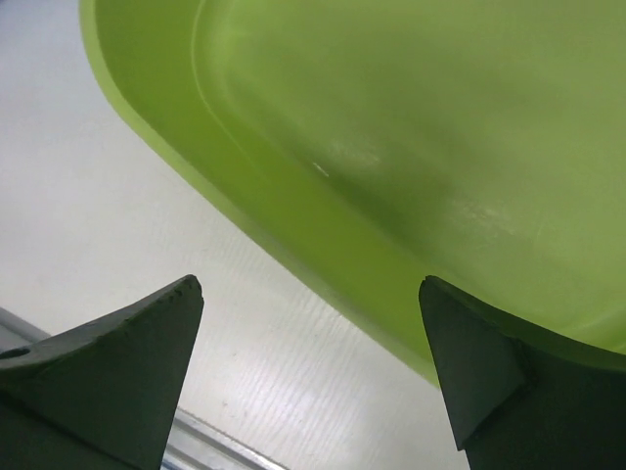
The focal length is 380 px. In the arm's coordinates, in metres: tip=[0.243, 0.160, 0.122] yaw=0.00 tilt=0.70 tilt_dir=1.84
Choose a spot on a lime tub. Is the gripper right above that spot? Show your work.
Lime tub: at (394, 142)
Going straight down, the gripper lands at: (327, 260)
Gap right in the picture ≈ 0.029 m
Gap up in the picture ≈ 0.057 m
Picture right, in the arm's axes = (cos(yaw), sin(yaw)) = (cos(0.00), sin(0.00)) = (1.000, 0.000)
Picture up, in the arm's axes = (-sin(yaw), cos(yaw)) = (0.000, 1.000)
Move = gap right × picture right + gap up × picture up = 0.029 × (1.000, 0.000) + 0.057 × (0.000, 1.000) = (0.029, 0.057) m
New position = tip + move = (0.243, 0.160) + (0.029, 0.057) = (0.272, 0.217) m
Distance to move = √(0.029² + 0.057²) = 0.064 m
Lined up (within 0.02 m)? 0.064 ≥ 0.02, so no
